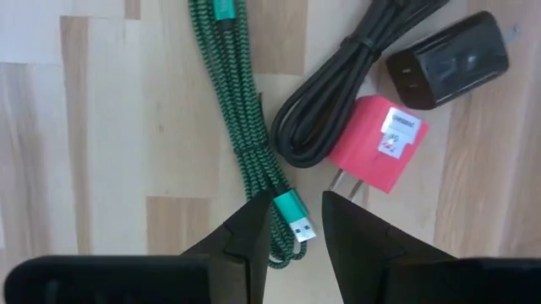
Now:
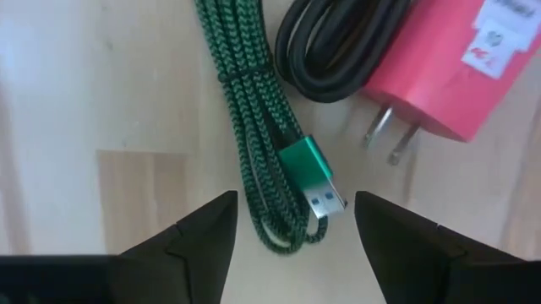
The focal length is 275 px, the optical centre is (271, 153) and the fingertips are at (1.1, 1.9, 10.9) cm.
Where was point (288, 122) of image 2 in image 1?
[279, 179]
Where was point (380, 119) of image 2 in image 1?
[341, 175]
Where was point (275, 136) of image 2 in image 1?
[271, 188]
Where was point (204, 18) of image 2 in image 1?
[226, 114]
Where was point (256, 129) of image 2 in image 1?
[258, 184]
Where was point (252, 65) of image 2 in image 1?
[256, 144]
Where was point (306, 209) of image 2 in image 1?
[292, 236]
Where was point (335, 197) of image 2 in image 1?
[310, 228]
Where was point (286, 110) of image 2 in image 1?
[278, 171]
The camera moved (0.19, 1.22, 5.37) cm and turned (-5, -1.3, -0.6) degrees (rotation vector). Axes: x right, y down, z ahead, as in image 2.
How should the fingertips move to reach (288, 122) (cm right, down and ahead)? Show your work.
In image 1: (279, 179)
Lens distortion: small
With the camera's turn undone = (279, 179) rotated by (5, 1.3, 0.6) degrees = (285, 155)
Shift in y = 155 − 122 = 33 px
Pixels from centre = 155 − 153 = 2 px
Depth = (focal length × move down − pixels from centre × move ahead) / shift = (275 × 1.22 − 2 × 5.37) / 33 = (335.5 − 10.74) / 33 = 324.76 / 33 = 9.8 cm
Right of the camera = (x − centre x) × depth / focal length = (288 − 271) × 9.8 / 275 = 0.6 cm
Down from the camera = (y − centre y) × depth / focal length = (122 − 153) × 9.8 / 275 = -1.1 cm
From the fingertips = (right, down, depth) − fingertips = (0.6, -1.1, 9.8) − (1.1, 1.9, 10.9) = (-0.5, -3.0, -1.1) cm
Is that point where the fingertips would close? no
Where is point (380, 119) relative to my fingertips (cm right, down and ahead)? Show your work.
In image 1: (341, 175)
Lens distortion: small
With the camera's turn undone = (341, 175) rotated by (5, 1.3, 0.6) degrees = (347, 152)
Shift in x = 347 − 380 = -33 px
Pixels from centre = 347 − 271 = 76 px
Depth = (focal length × move right − pixels from centre × move ahead) / shift = (275 × 0.19 − 76 × 5.37) / (-33) = (52.25 − 408.12) / (-33) = -355.87 / (-33) = 10.8 cm
Right of the camera = (x − centre x) × depth / focal length = (380 − 271) × 10.8 / 275 = 4.3 cm
Down from the camera = (y − centre y) × depth / focal length = (119 − 153) × 10.8 / 275 = -1.3 cm
From the fingertips = (right, down, depth) − fingertips = (4.3, -1.3, 10.8) − (1.1, 1.9, 10.9) = (3.2, -3.2, -0.1) cm
Is that point where the fingertips would close? no
